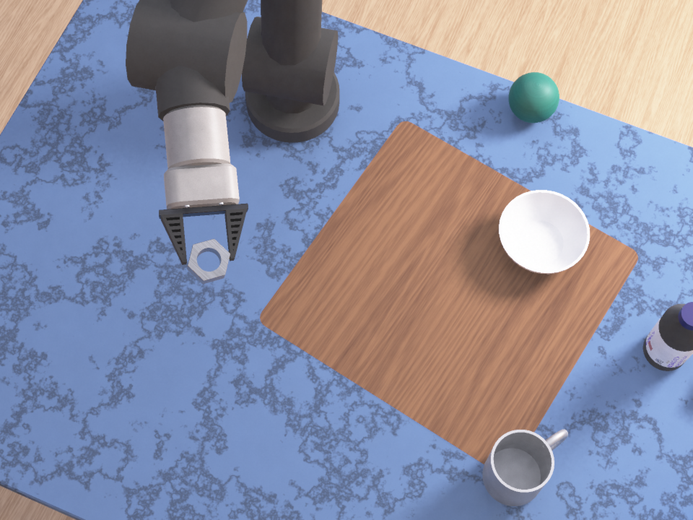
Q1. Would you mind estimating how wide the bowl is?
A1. The physical width of the bowl comes out to 0.11 m.

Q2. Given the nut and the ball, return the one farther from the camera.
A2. Of the two, the nut and the ball, the farther is the ball.

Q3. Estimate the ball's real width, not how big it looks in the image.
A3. The physical width of the ball comes out to 0.07 m.

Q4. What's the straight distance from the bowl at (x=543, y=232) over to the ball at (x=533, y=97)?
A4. The ball at (x=533, y=97) lies at a distance from the bowl at (x=543, y=232) of about 0.17 m.

